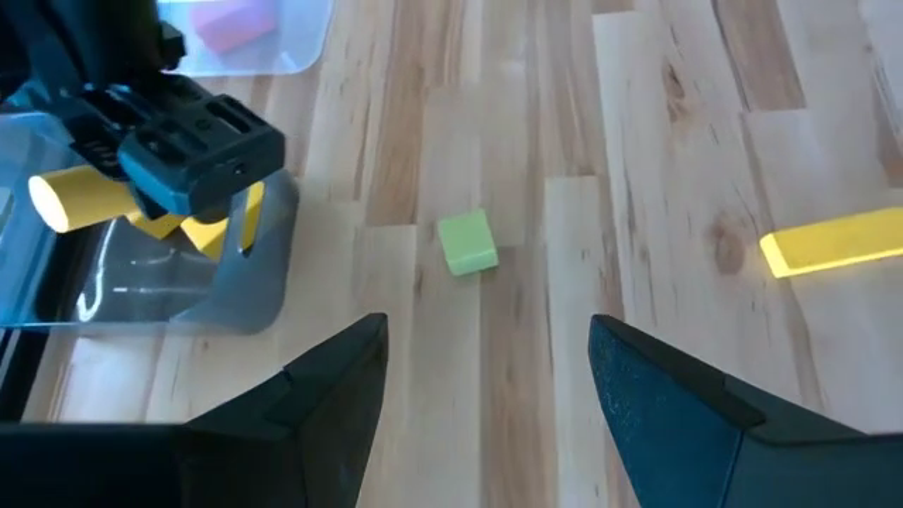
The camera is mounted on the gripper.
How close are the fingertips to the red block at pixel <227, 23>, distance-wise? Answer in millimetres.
397 mm.
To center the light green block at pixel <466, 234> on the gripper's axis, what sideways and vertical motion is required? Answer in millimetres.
4 mm to the left, 27 mm down.
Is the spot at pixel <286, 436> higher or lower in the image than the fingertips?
Lower.
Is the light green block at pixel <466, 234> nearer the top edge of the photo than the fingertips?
Yes.
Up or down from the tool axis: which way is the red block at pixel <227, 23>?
Up.
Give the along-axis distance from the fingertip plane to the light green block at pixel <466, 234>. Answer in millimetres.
172 mm.
